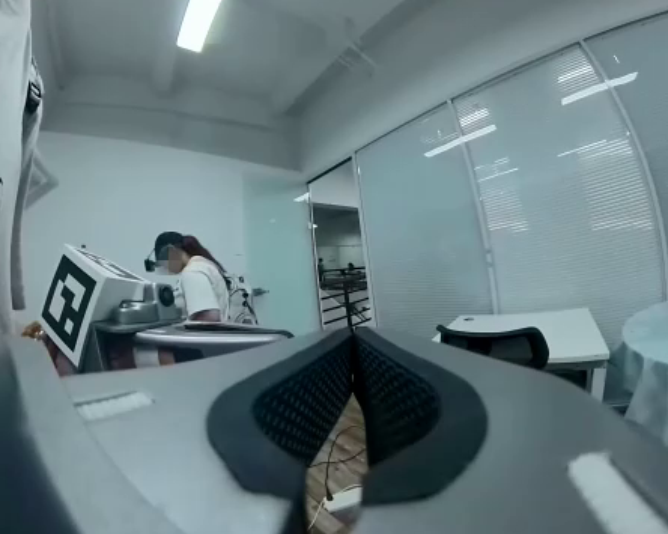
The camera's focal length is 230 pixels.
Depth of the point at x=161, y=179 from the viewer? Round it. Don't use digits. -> two hundred eleven centimetres
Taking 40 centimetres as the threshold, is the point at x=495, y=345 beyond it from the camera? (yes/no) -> yes
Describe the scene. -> A person in a white top and dark cap stands at the left of an office-like room, near a white box with a black and white square marker. Large glass panels with blinds behind them run along the right side, with a white table and a black chair back in front. Dark gripper jaws fill the lower middle of the view.
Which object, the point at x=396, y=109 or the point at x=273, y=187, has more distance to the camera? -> the point at x=273, y=187
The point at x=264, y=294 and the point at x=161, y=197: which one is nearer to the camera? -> the point at x=161, y=197
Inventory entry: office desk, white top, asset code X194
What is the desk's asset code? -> X194
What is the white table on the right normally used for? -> It is used as a surface for working or putting things on.
